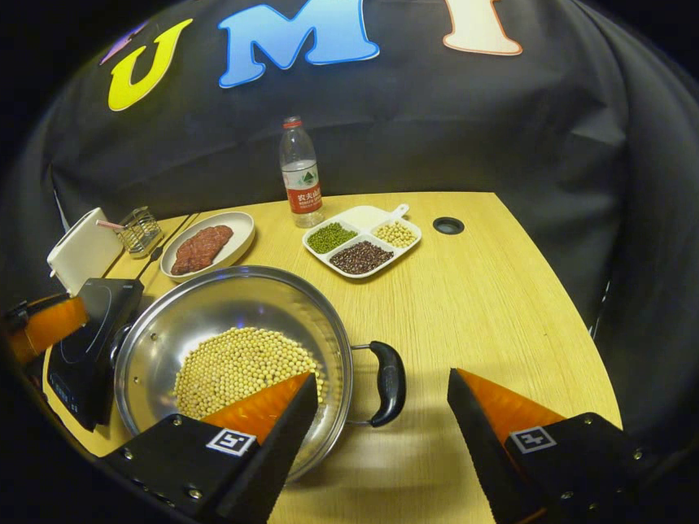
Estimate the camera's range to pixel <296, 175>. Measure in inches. I'd say 16.2in.
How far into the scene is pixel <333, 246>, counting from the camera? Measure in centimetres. Depth: 40.0cm.
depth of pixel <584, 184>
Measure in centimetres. Its depth is about 37.2cm.
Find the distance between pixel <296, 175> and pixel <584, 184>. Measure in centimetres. Somewhere around 60.2cm.
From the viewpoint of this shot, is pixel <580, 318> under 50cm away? yes
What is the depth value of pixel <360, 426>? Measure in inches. About 7.4in.
